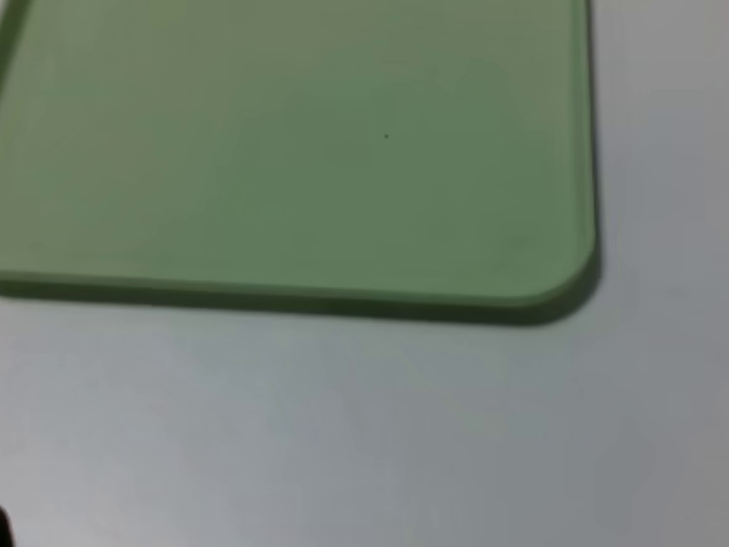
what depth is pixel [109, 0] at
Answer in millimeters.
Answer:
I'd say 485mm.
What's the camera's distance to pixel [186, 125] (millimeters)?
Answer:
Somewhere near 446mm.
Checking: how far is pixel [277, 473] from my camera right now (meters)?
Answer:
It's 0.364m away.
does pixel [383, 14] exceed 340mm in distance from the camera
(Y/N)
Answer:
Y
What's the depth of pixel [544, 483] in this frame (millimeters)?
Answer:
Roughly 361mm.
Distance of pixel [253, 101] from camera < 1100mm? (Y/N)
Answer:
Y
